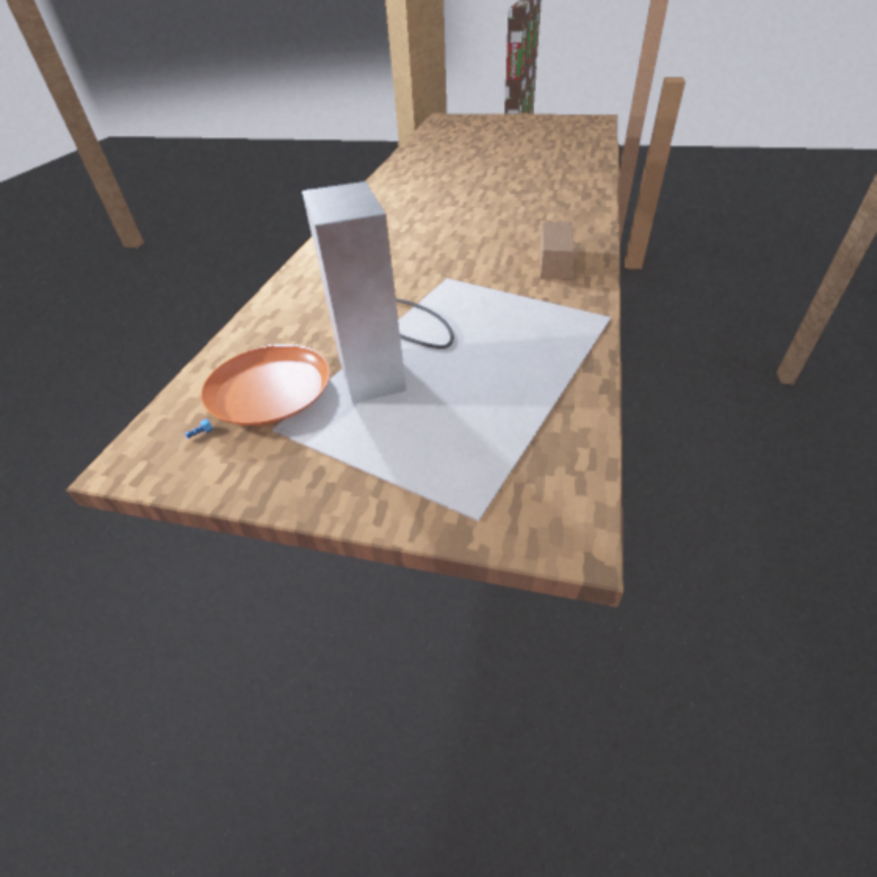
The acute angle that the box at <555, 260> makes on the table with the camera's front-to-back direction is 10°.
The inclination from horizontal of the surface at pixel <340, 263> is 90°.
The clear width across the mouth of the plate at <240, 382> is 14cm.
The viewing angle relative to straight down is 46°.
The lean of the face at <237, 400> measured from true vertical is 90°.
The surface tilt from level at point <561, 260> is 90°.
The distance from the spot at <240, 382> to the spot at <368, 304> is 21cm.
